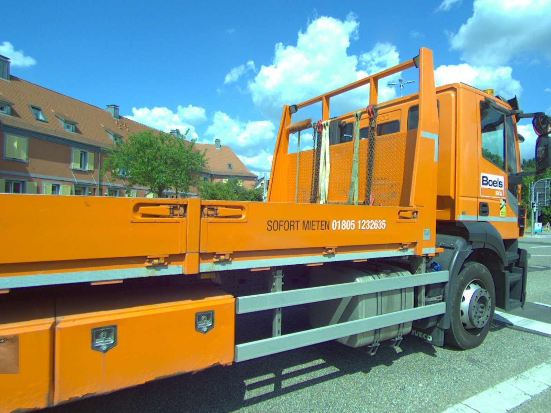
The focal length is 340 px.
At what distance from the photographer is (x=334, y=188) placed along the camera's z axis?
14.4 feet

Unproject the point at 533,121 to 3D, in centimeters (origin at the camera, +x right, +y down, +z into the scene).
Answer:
(316, -100, 434)

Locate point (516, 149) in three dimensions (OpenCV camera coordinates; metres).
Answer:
(3.07, -0.69, 4.50)

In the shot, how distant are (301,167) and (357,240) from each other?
2.40 meters

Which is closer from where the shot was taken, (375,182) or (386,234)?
(386,234)

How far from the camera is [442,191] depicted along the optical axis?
3.83 m

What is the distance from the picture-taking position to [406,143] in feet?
11.7

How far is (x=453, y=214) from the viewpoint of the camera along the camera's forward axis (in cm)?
380

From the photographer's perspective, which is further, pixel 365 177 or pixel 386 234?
pixel 365 177

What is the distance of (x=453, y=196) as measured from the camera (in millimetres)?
3765

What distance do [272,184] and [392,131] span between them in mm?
2083

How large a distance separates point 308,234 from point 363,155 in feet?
6.28

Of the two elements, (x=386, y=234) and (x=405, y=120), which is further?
(x=405, y=120)

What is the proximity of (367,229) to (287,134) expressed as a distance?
2.78 m

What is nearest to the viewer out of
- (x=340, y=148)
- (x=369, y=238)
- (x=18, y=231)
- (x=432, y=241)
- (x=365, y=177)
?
(x=18, y=231)

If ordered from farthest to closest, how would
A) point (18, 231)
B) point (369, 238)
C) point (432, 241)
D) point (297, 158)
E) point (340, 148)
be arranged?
point (297, 158)
point (340, 148)
point (432, 241)
point (369, 238)
point (18, 231)

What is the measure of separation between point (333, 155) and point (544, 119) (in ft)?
8.13

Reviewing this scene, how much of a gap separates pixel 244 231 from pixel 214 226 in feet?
0.75

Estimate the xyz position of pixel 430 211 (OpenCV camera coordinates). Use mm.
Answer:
(1784, 61, 4001)

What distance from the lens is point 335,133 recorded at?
5618 mm

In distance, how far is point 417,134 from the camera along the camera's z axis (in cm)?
322

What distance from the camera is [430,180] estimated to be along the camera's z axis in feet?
12.7

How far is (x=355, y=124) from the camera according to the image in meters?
4.96
